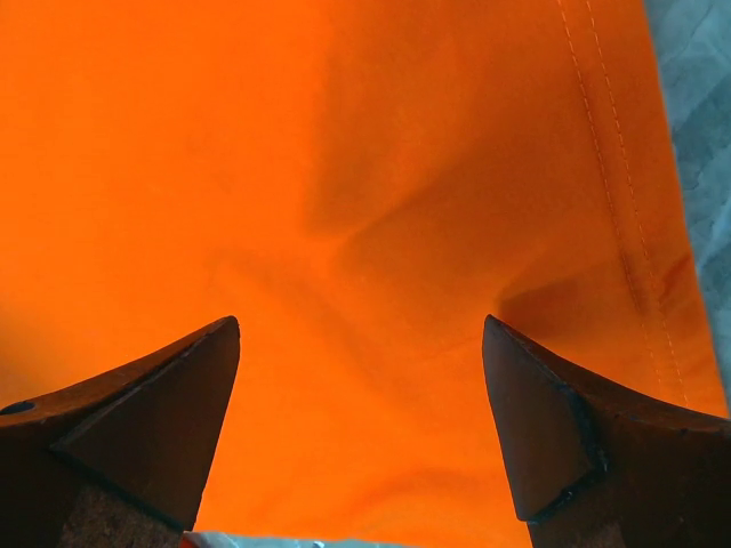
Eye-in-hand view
<question>Of point (210, 499) and point (362, 416), which one is farther from the camera? Reply in plain English.</question>
<answer>The farther one is point (210, 499).</answer>
<question>What distance is there between point (394, 372) and point (579, 521)? Reply in plain English.</question>
<answer>It comes to 12.5 cm.</answer>
<question>is point (182, 172) further away than 30 cm from cam</question>
<answer>No.</answer>
